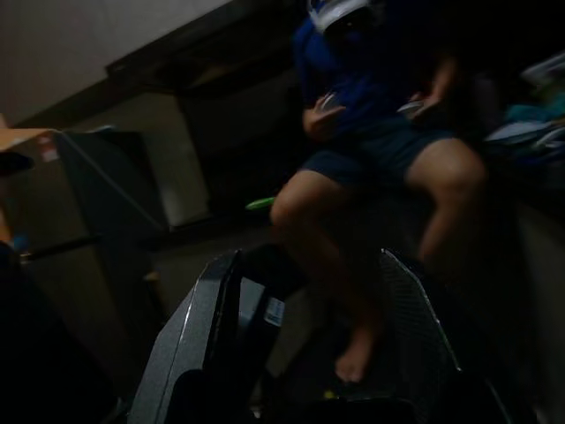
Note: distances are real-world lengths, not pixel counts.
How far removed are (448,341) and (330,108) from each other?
1021mm

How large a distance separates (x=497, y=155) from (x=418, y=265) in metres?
0.878

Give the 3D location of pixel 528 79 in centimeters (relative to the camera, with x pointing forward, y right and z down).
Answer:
(107.5, 74.2, -37.2)

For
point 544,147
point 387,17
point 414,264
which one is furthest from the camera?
point 387,17

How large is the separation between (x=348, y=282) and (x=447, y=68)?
68.3 centimetres

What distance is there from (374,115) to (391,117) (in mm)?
48

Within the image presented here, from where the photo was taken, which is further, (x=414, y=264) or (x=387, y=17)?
(x=387, y=17)

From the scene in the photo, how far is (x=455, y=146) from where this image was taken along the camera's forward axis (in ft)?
2.751

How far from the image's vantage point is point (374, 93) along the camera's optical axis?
1023 mm

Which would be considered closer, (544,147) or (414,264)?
(414,264)

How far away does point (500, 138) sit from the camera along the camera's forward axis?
1030 millimetres

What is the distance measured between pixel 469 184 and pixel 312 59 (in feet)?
1.980

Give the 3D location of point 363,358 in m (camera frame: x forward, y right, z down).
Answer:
(0.920, 0.211, 0.397)

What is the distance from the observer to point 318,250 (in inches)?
37.31

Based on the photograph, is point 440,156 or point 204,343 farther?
point 440,156

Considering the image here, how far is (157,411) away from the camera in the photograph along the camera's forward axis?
0.207 ft

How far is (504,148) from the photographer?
92.6 cm

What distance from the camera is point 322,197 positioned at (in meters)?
0.957

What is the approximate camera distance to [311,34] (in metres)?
1.087

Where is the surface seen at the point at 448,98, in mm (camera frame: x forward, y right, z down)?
(1038, 486, -306)

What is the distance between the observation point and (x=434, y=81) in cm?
104.2

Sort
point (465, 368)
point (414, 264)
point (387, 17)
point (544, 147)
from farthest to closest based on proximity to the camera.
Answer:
point (387, 17), point (544, 147), point (414, 264), point (465, 368)

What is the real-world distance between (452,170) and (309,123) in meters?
0.437
